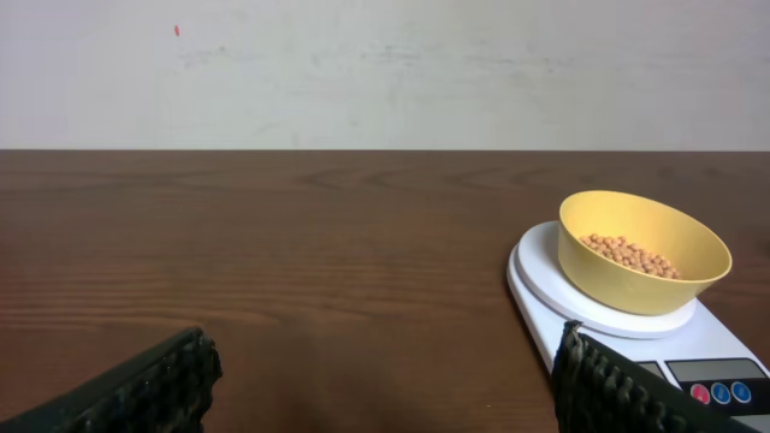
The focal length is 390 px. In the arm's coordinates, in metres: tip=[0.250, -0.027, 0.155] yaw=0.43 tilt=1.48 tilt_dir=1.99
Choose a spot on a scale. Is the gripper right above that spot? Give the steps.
Scale: at (543, 289)
Where the gripper would land: below the image
Offset right in the image ~ 0.129 m
Offset up in the image ~ 0.171 m
Image right, in the arm's axes = (cos(yaw), sin(yaw)) = (cos(0.43), sin(0.43)) = (0.909, 0.417)
Image up, in the arm's axes = (-sin(yaw), cos(yaw)) = (-0.417, 0.909)
Move = offset right * image right + offset up * image up = 0.129 * (0.909, 0.417) + 0.171 * (-0.417, 0.909) = (0.046, 0.209) m
New position = tip + move = (0.250, -0.027) + (0.046, 0.209) = (0.296, 0.182) m
Length of the move = sqrt(0.046**2 + 0.209**2) = 0.214 m
Lined up (within 0.02 m)? 0.214 >= 0.02, so no
